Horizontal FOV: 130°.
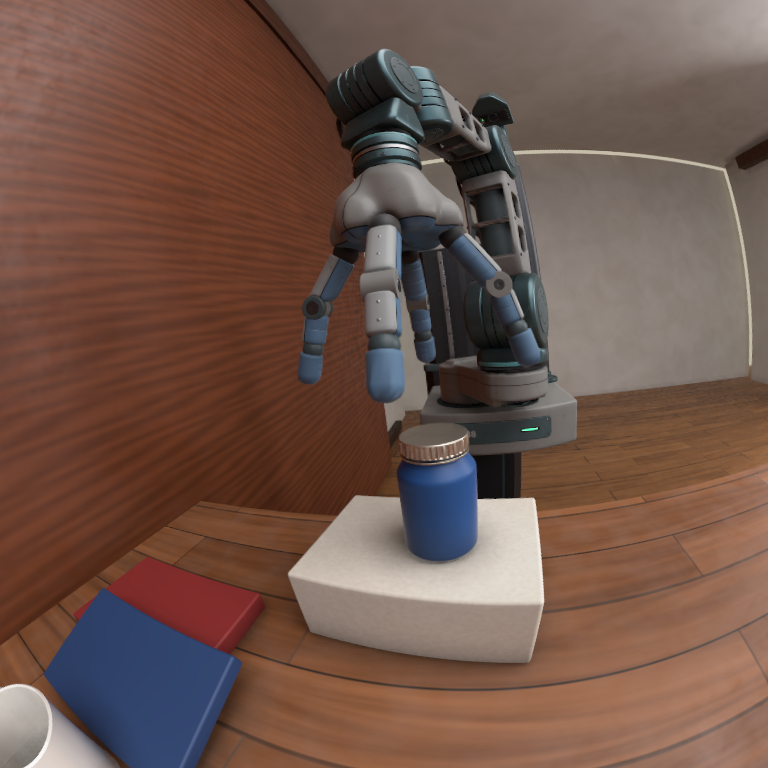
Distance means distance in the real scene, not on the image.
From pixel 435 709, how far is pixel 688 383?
16.227 ft

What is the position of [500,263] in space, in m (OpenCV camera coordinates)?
(0.168, -0.174, 0.447)

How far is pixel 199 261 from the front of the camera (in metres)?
0.77

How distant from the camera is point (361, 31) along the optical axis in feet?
4.20

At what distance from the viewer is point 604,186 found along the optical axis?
2.99 meters

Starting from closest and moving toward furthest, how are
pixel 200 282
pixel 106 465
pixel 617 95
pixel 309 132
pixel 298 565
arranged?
pixel 298 565
pixel 106 465
pixel 200 282
pixel 309 132
pixel 617 95

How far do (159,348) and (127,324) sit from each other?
103 millimetres

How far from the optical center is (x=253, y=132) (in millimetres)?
973

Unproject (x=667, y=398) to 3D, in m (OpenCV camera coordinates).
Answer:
(3.162, 0.162, 2.836)

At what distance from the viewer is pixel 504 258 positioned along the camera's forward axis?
44.0cm

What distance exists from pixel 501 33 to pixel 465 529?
273.7cm

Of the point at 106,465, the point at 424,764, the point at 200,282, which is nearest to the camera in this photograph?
the point at 424,764

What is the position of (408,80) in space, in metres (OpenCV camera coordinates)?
(0.022, -0.271, 0.215)

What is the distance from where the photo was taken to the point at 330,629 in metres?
0.27

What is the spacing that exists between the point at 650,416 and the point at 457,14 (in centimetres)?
356.3

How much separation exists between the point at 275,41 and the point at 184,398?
5.965 ft

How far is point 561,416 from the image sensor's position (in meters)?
0.54

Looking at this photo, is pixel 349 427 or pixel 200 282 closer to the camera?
pixel 200 282

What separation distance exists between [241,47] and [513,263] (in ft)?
4.83

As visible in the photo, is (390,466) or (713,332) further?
(713,332)

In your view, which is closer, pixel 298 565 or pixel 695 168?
pixel 298 565

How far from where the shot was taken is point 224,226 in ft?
2.85

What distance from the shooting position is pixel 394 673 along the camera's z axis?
223 millimetres
